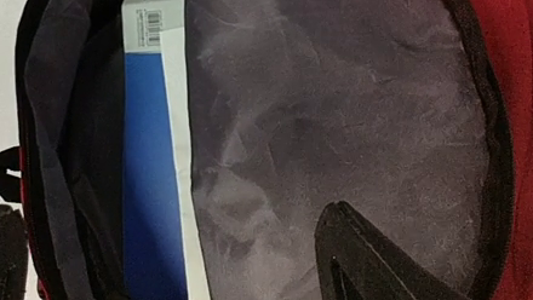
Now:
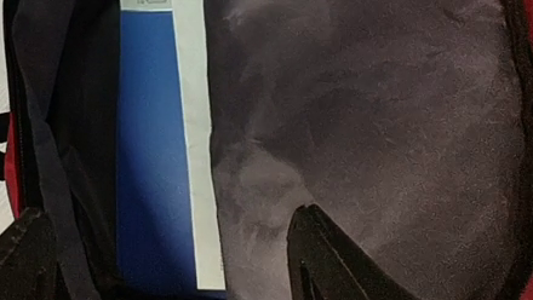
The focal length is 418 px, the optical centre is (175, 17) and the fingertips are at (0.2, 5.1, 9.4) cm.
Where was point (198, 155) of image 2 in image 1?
[185, 179]
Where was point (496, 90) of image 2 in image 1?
[456, 112]
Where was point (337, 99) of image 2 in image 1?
[296, 127]
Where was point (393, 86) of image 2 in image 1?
[349, 113]
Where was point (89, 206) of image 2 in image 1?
[98, 228]
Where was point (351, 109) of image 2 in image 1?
[310, 136]
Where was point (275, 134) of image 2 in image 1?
[242, 159]
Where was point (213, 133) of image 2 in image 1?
[193, 159]
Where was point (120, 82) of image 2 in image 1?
[125, 116]
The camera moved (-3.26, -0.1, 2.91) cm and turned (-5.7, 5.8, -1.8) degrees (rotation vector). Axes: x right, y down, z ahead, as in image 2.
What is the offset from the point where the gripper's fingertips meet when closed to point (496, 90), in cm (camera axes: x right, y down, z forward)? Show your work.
In image 1: (456, 112)
Lens distortion: too large to triangulate
Estimated depth: about 15.0 cm
Right of the camera: about 14.6 cm
Down from the camera: about 3.3 cm
From the fingertips = (right, down, depth) - fingertips = (14.6, 3.3, 15.0) - (0.2, 5.1, 9.4) = (14.4, -1.8, 5.6) cm
Is that point where the fingertips would close? no
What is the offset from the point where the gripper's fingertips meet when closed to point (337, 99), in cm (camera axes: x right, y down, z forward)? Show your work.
In image 1: (296, 127)
Lens distortion: significant, but it mostly cancels in the depth
Without the rotation = (296, 127) rotated by (5.7, -5.8, 1.8) degrees = (247, 84)
Parallax in x = 247 - 337 = -90 px
Pixels from centre = 247 - 175 = 72 px
Depth = (focal length * move right - pixels from centre * move ahead) / parallax = (418 * (-3.26) - 72 * 2.91) / (-90) = (-1362.68 - 209.52) / (-90) = -1572.2 / (-90) = 17.5 cm
Right of the camera: about 7.2 cm
Down from the camera: about 3.6 cm
From the fingertips = (right, down, depth) - fingertips = (7.2, 3.6, 17.5) - (0.2, 5.1, 9.4) = (7.0, -1.5, 8.1) cm
Is that point where the fingertips would close? no
